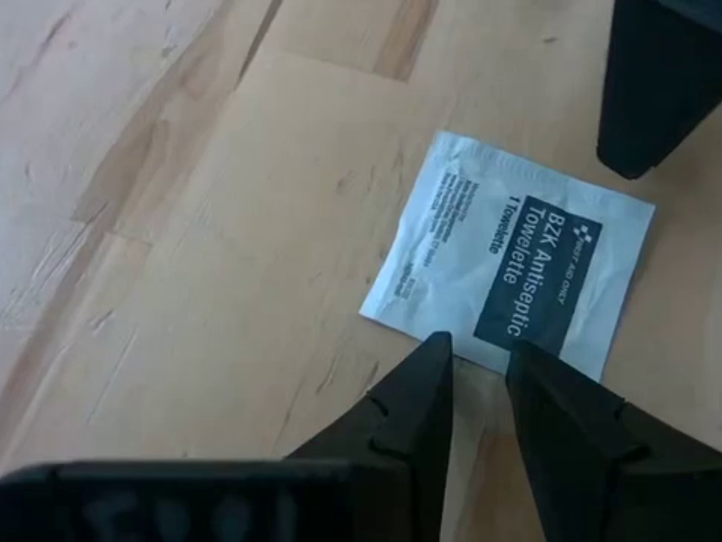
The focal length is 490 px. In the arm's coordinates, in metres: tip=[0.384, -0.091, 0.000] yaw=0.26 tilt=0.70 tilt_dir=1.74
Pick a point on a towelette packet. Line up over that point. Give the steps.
Towelette packet: pixel (509, 252)
Going straight down, the gripper lands at: (479, 360)
Gap right in the image ~ 0.006 m
Gap up in the image ~ 0.021 m
Image right, in the arm's axes = (cos(yaw), sin(yaw)) = (cos(0.26), sin(0.26)) = (0.966, 0.257)
Image up, in the arm's axes = (-sin(yaw), cos(yaw)) = (-0.257, 0.966)
Move = gap right * image right + gap up * image up = 0.006 * (0.966, 0.257) + 0.021 * (-0.257, 0.966) = (0.000, 0.022) m
New position = tip + move = (0.384, -0.091) + (0.000, 0.022) = (0.384, -0.069) m
Distance to move = sqrt(0.000**2 + 0.022**2) = 0.022 m
Lined up before moving (within 0.02 m)? 0.022 >= 0.02, so no
